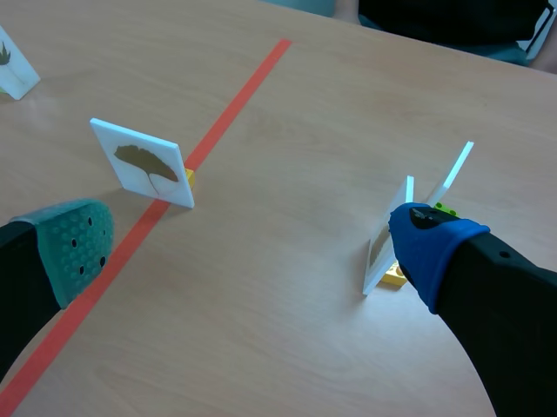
### Now determine: the point at 51,146 or the leaf card at 144,165, which is farther from the camera?
the point at 51,146

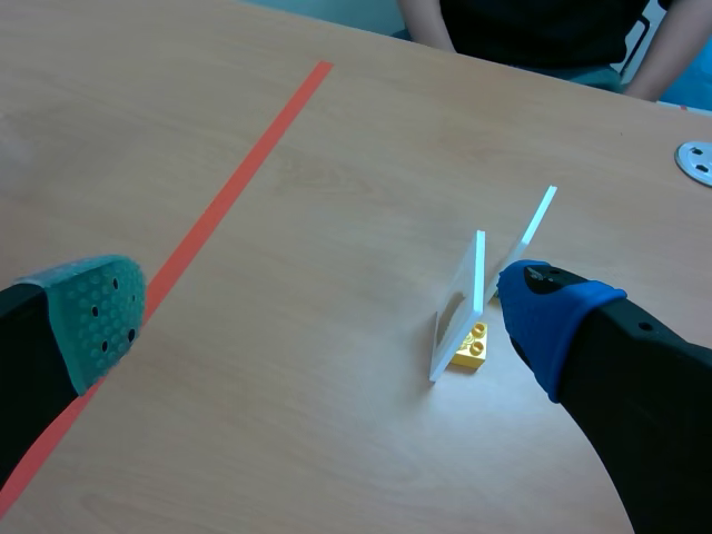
### Now determine: the point at 120,175 or the point at 66,445, which is farther from the camera?
the point at 120,175

